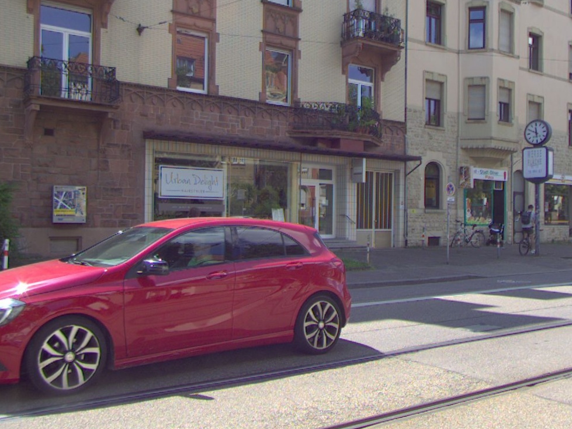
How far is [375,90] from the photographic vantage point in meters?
23.5

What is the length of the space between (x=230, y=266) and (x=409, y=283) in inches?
314

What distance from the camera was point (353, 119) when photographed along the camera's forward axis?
2219cm

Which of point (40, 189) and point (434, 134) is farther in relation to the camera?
point (434, 134)

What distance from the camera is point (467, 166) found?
25.8m

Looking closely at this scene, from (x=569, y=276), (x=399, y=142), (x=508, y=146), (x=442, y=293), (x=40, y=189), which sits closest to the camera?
(x=442, y=293)

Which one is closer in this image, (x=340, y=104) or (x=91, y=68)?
(x=91, y=68)

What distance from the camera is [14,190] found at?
15.7 meters

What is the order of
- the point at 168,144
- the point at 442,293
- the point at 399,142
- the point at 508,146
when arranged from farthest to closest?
the point at 508,146, the point at 399,142, the point at 168,144, the point at 442,293

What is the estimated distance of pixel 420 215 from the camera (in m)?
25.1

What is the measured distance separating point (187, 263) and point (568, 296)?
328 inches

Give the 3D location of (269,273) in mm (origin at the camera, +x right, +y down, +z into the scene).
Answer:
(-172, 572, 5803)

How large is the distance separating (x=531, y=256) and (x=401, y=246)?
460cm

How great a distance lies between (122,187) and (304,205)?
9432 mm

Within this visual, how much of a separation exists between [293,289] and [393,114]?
1926 centimetres

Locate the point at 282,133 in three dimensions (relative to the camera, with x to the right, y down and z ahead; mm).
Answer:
(-127, -2830, 20931)

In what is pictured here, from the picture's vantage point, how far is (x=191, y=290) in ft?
17.4

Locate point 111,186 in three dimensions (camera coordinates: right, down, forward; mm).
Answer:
(-5260, -804, 17199)

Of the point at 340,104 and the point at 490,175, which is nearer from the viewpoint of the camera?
the point at 340,104

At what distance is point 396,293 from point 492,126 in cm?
1769

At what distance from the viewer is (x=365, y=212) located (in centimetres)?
2370

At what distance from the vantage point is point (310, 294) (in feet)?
20.3

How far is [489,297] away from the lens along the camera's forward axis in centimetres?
1071
